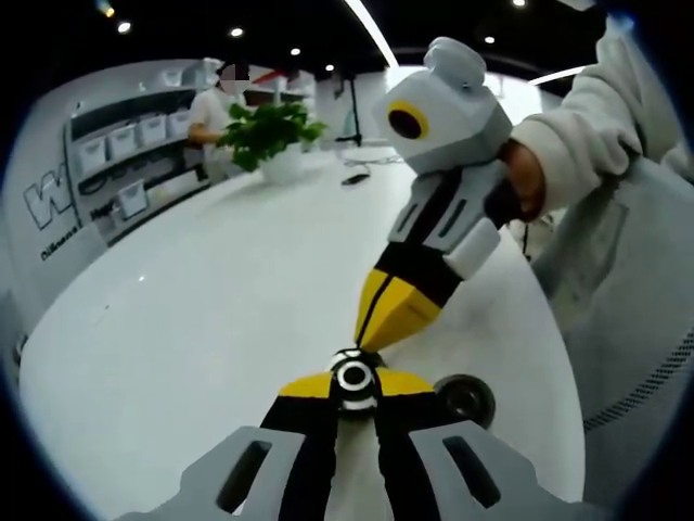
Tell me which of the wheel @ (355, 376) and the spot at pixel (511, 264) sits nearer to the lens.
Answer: wheel @ (355, 376)
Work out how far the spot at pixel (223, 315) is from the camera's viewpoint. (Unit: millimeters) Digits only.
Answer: 201
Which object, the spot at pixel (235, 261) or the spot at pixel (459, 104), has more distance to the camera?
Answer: spot at pixel (235, 261)
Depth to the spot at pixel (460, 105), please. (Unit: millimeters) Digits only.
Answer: 90
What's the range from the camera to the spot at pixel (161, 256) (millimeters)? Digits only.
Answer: 348
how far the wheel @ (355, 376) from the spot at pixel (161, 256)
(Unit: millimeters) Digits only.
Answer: 456
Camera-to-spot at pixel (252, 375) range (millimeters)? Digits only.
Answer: 145
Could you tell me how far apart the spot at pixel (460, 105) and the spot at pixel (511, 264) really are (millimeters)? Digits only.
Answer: 206
